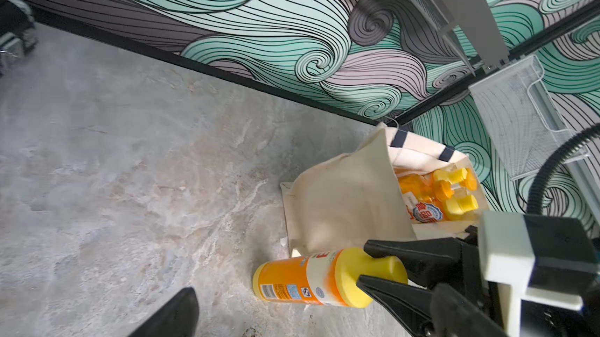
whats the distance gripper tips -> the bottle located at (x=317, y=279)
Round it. 18 centimetres
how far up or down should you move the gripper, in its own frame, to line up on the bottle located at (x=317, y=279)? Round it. down 14 centimetres
